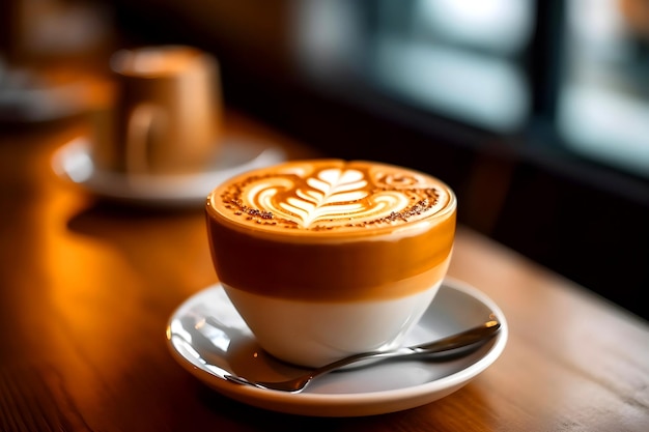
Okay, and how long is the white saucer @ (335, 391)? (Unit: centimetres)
approximately 14.2 cm

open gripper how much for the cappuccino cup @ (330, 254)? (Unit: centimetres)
approximately 10.2 cm

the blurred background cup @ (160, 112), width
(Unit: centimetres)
approximately 8.8 cm

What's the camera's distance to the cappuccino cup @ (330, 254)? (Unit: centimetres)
approximately 51.1 cm

